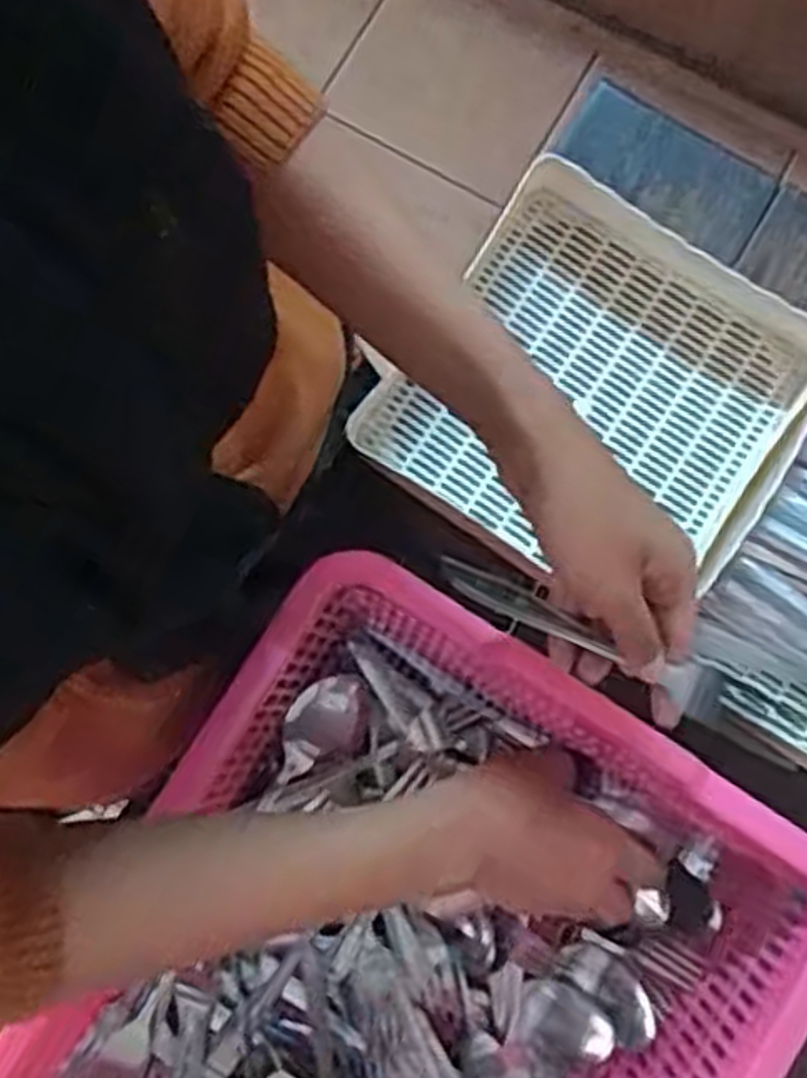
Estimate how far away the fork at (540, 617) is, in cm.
47.3
